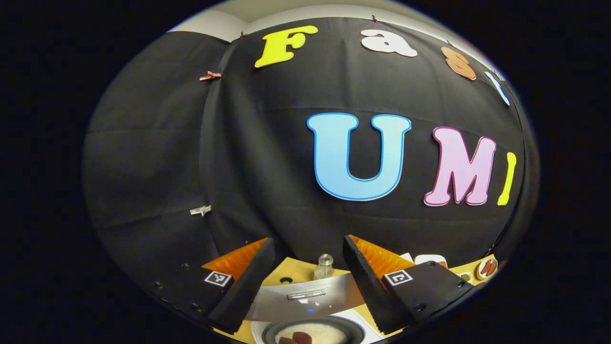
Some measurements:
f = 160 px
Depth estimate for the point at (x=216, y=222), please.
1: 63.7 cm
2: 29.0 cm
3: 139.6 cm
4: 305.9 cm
1: 63.7 cm
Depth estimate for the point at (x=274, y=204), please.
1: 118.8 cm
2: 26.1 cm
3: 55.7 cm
3: 55.7 cm
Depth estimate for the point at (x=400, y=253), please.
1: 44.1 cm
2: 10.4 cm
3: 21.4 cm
1: 44.1 cm
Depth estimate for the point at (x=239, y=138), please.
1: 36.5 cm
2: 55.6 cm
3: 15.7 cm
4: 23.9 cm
2: 55.6 cm
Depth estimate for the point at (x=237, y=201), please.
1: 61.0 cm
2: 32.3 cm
1: 61.0 cm
